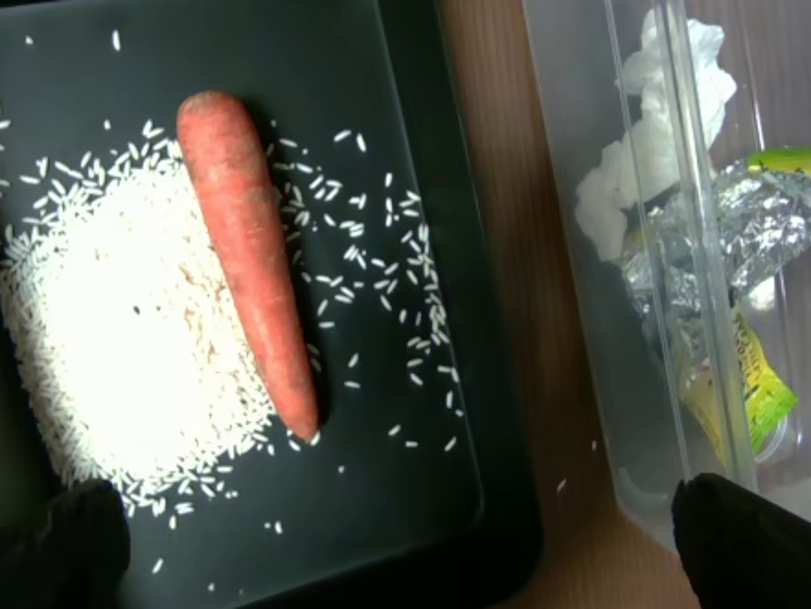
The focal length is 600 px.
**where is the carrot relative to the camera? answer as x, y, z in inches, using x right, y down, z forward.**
(-2.5, -2.4, 8.5)

